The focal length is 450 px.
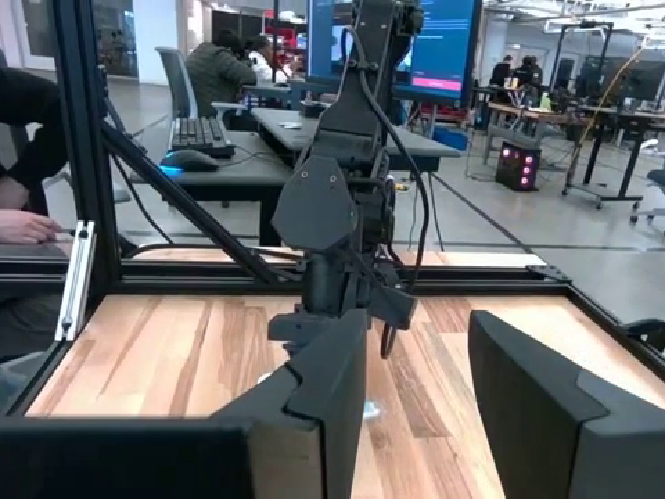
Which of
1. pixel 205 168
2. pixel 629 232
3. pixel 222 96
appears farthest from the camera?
pixel 629 232

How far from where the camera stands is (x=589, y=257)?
3.294m

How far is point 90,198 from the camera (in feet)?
1.996

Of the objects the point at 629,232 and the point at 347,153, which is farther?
the point at 629,232

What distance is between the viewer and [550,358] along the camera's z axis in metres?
0.073

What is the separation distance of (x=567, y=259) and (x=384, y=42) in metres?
3.257

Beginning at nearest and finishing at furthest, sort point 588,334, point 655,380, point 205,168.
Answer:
point 655,380 → point 588,334 → point 205,168

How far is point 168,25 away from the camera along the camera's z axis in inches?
197.34

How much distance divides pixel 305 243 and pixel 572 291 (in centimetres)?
59.8

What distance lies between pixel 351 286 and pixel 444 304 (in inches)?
13.12

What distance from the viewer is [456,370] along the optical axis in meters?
0.553

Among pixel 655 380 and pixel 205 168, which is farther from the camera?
pixel 205 168

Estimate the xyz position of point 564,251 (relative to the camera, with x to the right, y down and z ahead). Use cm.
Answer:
(181.5, 1.6, 334.2)

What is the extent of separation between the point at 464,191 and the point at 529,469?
4.849 meters

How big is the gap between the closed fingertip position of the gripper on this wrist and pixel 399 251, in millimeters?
745

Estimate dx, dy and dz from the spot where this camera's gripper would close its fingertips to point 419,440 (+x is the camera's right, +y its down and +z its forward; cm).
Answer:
(6.7, 17.4, 33.8)

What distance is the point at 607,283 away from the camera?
9.442 ft

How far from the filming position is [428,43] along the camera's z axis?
3.255ft

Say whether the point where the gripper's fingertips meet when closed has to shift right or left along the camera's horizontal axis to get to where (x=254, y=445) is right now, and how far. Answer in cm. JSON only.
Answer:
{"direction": "left", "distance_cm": 2.8}

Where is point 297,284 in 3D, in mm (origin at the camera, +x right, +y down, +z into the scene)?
(-52, 54, 701)

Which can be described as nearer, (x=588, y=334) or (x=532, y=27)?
(x=588, y=334)

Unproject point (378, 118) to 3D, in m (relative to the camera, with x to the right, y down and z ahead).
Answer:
(0.046, -0.127, 0.435)

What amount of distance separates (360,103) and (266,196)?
0.662 meters

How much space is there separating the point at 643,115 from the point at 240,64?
3.883 m

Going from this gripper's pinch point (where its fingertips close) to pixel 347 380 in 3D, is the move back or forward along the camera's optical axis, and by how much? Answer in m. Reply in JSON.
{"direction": "back", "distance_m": 0.032}

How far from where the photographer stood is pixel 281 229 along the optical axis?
358mm

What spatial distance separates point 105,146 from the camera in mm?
589
